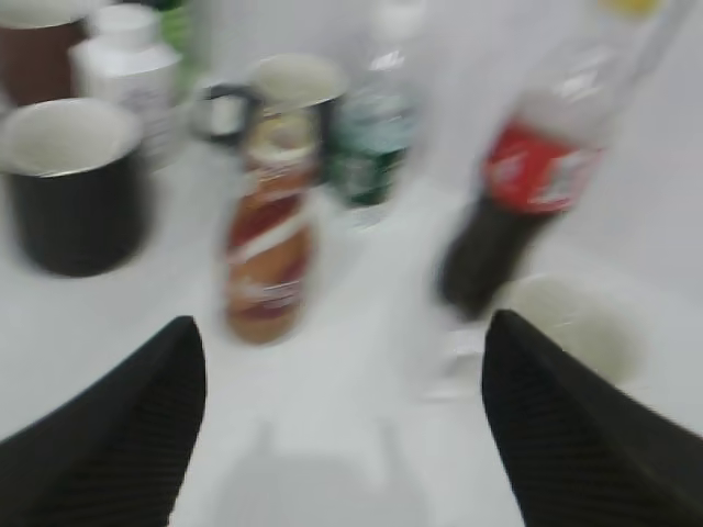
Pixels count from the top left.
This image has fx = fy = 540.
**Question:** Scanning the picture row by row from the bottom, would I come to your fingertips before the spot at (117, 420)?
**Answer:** no

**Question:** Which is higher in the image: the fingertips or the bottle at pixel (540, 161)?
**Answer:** the bottle at pixel (540, 161)

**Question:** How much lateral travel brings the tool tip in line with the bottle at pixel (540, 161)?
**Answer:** 9.9 centimetres to the right

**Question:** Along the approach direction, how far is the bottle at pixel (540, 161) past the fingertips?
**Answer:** ~15.9 centimetres

